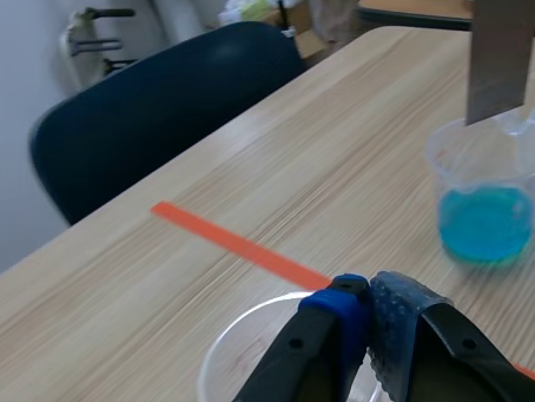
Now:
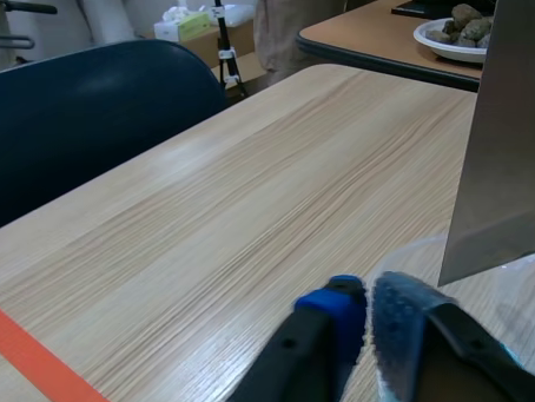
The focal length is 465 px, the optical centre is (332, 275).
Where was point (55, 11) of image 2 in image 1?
[133, 13]
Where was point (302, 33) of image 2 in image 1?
[360, 3]
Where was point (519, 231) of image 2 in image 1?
[509, 89]
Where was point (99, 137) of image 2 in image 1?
[215, 100]
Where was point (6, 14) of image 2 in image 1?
[93, 22]
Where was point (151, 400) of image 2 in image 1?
[290, 246]
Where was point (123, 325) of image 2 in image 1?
[263, 210]
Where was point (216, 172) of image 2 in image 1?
[308, 115]
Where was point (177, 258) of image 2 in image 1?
[291, 170]
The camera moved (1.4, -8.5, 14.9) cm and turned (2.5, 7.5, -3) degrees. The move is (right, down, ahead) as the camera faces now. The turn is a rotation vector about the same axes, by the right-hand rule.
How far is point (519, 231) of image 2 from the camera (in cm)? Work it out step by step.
In image 1: (509, 89)
Lens distortion: small
With the camera's turn undone = (509, 89) rotated by (-2.5, -7.5, 3) degrees = (448, 126)
Parallax in y = 126 - 231 = -105 px
Pixels from centre = 126 - 275 = -149 px
Depth = (focal length × move down - pixels from centre × move ahead) / parallax = (465 × (-8.5) - (-149) × 14.9) / (-105) = (-3952.5 - (-2220.1)) / (-105) = -1732.4 / (-105) = 16.5 cm
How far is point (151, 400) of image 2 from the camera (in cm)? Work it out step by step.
In image 1: (290, 246)
Lens distortion: small
With the camera's turn undone = (290, 246) rotated by (-2.5, -7.5, 3) degrees = (229, 262)
Parallax in y = 262 - 400 = -138 px
Pixels from centre = 262 - 275 = -13 px
Depth = (focal length × move down - pixels from centre × move ahead) / parallax = (465 × (-8.5) - (-13) × 14.9) / (-138) = (-3952.5 - (-193.7)) / (-138) = -3758.8 / (-138) = 27.2 cm
